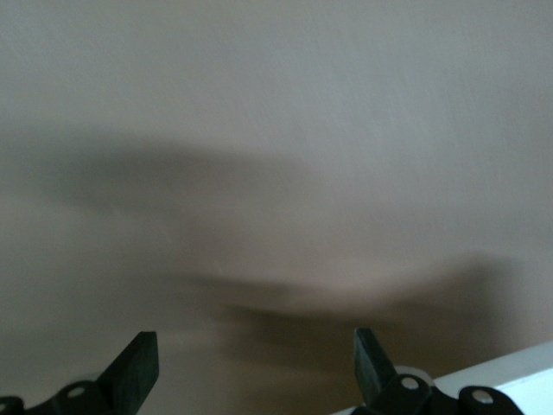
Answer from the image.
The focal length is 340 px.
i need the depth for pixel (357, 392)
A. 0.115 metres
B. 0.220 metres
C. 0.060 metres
B. 0.220 metres
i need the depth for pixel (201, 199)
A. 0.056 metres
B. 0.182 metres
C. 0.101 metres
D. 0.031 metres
B. 0.182 metres
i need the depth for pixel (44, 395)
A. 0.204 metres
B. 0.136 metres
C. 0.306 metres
A. 0.204 metres
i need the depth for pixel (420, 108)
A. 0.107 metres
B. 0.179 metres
B. 0.179 metres
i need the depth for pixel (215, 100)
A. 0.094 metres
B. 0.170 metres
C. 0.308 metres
B. 0.170 metres
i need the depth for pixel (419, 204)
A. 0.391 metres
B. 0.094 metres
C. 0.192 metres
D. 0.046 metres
C. 0.192 metres
